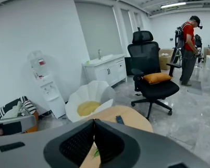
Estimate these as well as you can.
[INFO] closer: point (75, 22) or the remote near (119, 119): remote near (119, 119)
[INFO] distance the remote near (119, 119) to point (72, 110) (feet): 2.8
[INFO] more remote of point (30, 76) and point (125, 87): point (125, 87)
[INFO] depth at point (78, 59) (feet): 5.4
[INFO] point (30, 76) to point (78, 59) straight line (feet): 3.5
